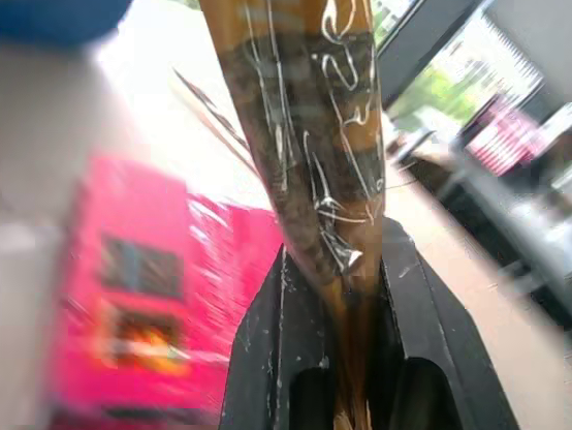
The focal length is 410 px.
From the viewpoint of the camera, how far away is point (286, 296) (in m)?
0.064

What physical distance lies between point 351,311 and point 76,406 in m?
0.150

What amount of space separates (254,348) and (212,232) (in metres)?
0.214

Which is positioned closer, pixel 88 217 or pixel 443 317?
pixel 443 317

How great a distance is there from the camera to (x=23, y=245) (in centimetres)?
20.7

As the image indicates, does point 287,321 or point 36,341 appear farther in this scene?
point 36,341

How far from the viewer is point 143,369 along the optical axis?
180 mm

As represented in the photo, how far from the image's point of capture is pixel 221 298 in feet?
0.773

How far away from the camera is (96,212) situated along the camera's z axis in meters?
0.225

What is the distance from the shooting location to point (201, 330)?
0.212 meters

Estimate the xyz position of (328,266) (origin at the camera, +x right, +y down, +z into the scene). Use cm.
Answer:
(0.7, 0.8, 6.4)

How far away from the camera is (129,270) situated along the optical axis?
20.9 centimetres

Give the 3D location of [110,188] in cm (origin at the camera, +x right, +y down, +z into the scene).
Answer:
(-10.3, -1.6, 24.2)

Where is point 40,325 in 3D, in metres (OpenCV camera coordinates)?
(-0.110, 0.050, 0.185)

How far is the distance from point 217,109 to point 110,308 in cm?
29.6

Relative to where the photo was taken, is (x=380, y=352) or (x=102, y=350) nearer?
(x=380, y=352)

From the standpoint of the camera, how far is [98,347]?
0.574 feet

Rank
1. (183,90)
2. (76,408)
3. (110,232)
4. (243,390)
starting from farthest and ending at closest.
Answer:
(183,90) → (110,232) → (76,408) → (243,390)

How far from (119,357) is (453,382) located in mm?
158

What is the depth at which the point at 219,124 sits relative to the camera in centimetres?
42.8

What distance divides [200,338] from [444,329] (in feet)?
0.554

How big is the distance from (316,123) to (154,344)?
0.532 ft

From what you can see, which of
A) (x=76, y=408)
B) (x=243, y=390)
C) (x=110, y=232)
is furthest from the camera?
(x=110, y=232)
